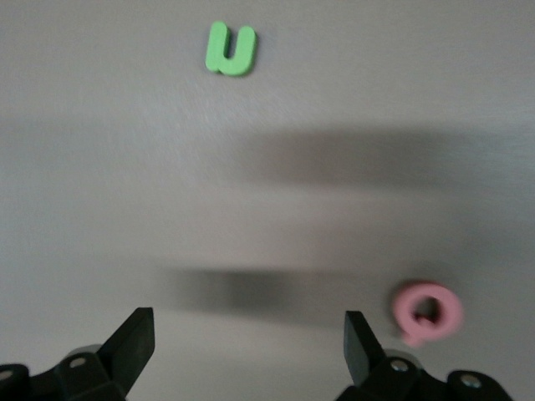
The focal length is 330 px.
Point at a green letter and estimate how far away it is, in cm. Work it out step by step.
Location: (236, 66)
Edges: (208, 45), (254, 53)
Span in the image = √((254 - 208)² + (53 - 45)²) = 47 px
Physical span ≈ 2.5 cm
Depth = focal length · physical span / span in the image = 330 · 2.5 / 47 = 17.6 cm
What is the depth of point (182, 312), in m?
0.20
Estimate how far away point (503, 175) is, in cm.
16.8
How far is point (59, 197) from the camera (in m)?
0.20
